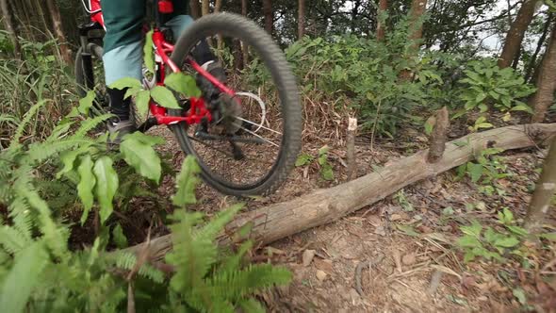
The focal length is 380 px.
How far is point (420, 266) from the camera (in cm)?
130.4
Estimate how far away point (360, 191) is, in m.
1.473
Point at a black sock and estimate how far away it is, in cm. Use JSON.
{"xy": [119, 103], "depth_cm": 150.4}
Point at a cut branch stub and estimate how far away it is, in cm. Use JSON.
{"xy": [438, 136], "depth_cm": 159.3}
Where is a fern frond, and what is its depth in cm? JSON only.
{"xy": [247, 281], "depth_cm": 90.1}
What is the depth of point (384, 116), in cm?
191.2
